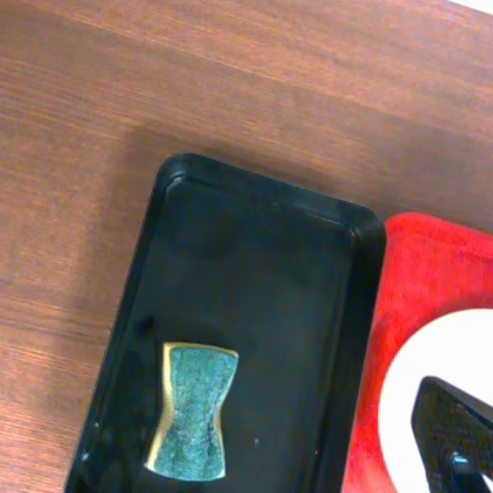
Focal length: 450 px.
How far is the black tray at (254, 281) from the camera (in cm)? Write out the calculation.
True size ~ 19.0 cm
Opposite edges: (116, 319), (358, 390)
Size in the image = sqrt((358 - 116)**2 + (390 - 319)**2) = 252 px
Distance = focal length * true size / size in the image = 450 * 19.0 / 252 = 33.9 cm
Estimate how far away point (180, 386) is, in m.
0.319
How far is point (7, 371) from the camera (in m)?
0.331
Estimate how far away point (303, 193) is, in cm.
35.5
